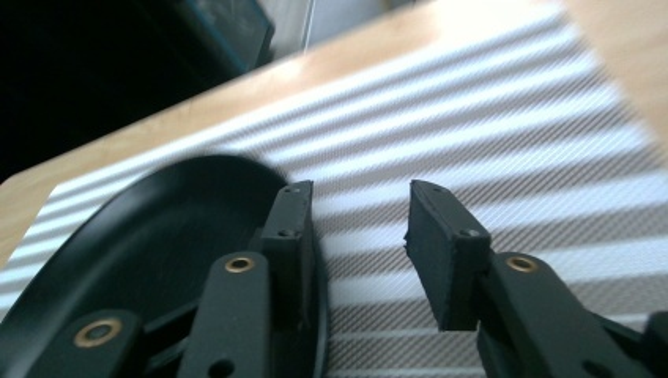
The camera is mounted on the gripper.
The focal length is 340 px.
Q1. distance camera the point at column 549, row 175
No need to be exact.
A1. approx. 13 centimeters

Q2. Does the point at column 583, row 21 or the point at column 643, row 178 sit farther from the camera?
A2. the point at column 583, row 21

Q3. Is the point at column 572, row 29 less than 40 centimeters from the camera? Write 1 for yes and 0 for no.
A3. 1

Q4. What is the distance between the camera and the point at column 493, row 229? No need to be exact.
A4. approx. 13 centimeters

